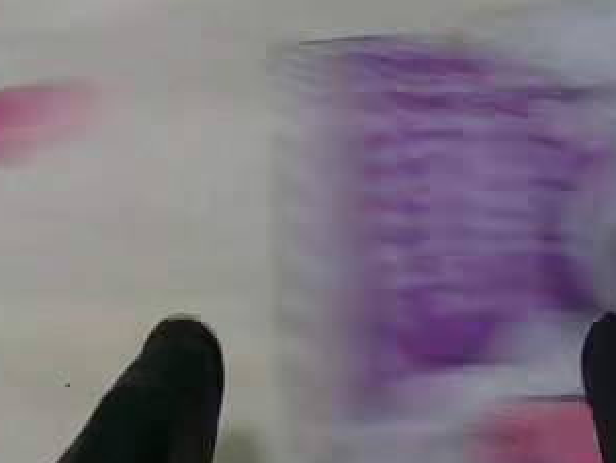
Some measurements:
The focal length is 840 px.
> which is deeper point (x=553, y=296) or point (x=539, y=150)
Point (x=539, y=150).
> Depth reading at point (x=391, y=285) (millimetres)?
Roughly 182 millimetres.
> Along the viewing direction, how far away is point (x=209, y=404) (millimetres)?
Roughly 100 millimetres.
